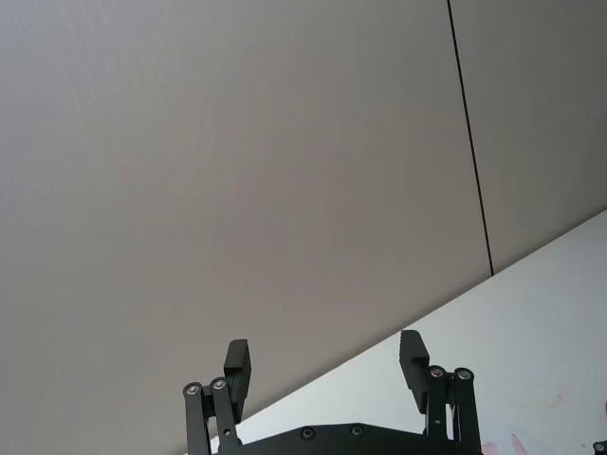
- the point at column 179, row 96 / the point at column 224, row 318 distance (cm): 22.8
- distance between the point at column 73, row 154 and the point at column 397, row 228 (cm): 36.6
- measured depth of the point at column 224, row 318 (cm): 39.8
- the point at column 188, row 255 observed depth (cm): 37.2
